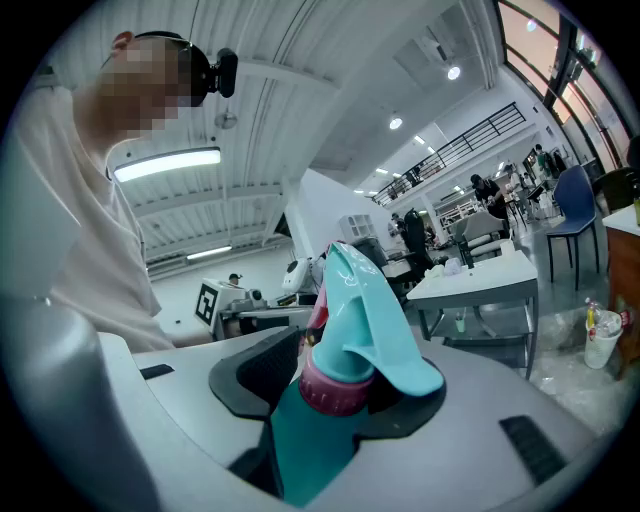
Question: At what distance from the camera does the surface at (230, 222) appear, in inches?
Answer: Its depth is about 125.5 in.

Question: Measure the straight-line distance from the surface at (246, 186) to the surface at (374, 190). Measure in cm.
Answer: Looks like 756.4 cm.

